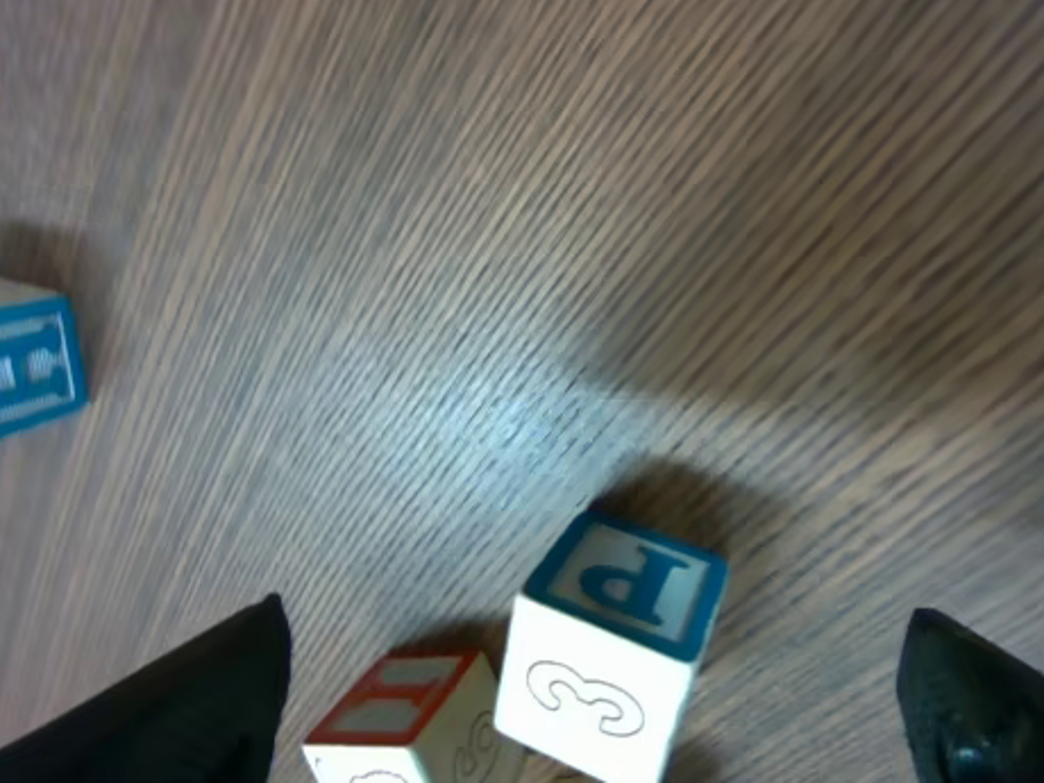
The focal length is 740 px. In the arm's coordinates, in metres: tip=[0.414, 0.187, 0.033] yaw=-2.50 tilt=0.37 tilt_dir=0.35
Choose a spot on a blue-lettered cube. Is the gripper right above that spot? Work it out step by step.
Blue-lettered cube: at (613, 613)
Spot straight below the gripper: (677, 495)
Error right in the image ≈ -0.003 m
Error up in the image ≈ -0.009 m
Image right, in the arm's axes = (cos(yaw), sin(yaw)) = (cos(-2.50), sin(-2.50)) = (-0.801, -0.598)
Image up, in the arm's axes = (-sin(yaw), cos(yaw)) = (0.598, -0.801)
Move = error right × image right + error up × image up = -0.003 × (-0.801, -0.598) + (-0.009) × (0.598, -0.801) = (-0.003, 0.009) m
New position = tip + move = (0.414, 0.187) + (-0.003, 0.009) = (0.411, 0.196) m
Distance to move = √((-0.003)² + 0.009²) = 0.009 m
Lined up (within 0.02 m)? 0.009 < 0.02, so yes
